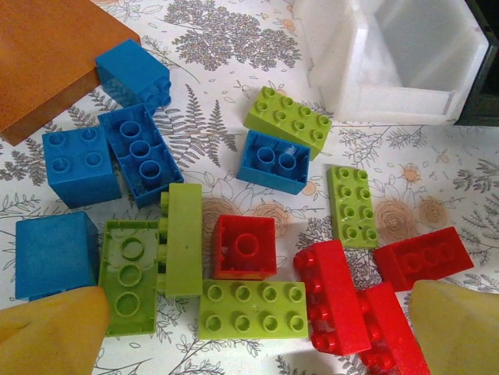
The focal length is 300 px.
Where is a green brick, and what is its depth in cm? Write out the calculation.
Pixel: (238, 308)
Edge pixels: (199, 309), (306, 309)
Size in pixels = 306 - 199 = 107 px
Physical size ≈ 6.2 cm
Depth = focal length · physical size / size in pixels = 300 · 6.2 / 107 = 17.4 cm
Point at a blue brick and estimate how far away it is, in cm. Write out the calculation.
Pixel: (274, 163)
Edge pixels: (243, 154), (307, 171)
Size in pixels = √((307 - 243)² + (171 - 154)²) = 66 px
Physical size ≈ 4.8 cm
Depth = focal length · physical size / size in pixels = 300 · 4.8 / 66 = 21.8 cm
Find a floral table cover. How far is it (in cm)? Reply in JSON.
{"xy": [433, 176], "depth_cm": 27.7}
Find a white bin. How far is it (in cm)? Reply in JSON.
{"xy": [398, 62], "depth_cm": 32.5}
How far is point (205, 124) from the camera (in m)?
0.239
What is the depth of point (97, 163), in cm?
16.3
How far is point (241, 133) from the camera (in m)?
0.244
